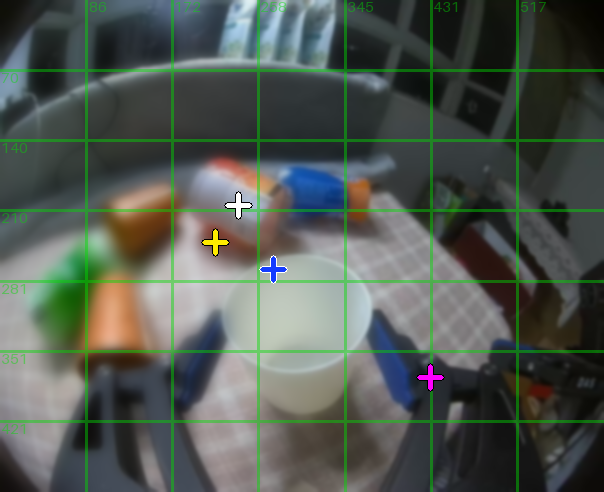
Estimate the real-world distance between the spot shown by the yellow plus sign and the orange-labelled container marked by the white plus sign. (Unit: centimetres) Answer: approx. 7.2 cm
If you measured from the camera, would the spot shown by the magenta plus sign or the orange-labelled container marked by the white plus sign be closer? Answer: the spot shown by the magenta plus sign
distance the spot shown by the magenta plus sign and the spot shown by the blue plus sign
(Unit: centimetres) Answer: approx. 10.1 cm
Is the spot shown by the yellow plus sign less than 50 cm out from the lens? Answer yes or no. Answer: yes
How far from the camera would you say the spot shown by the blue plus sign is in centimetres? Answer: approx. 13.6 cm
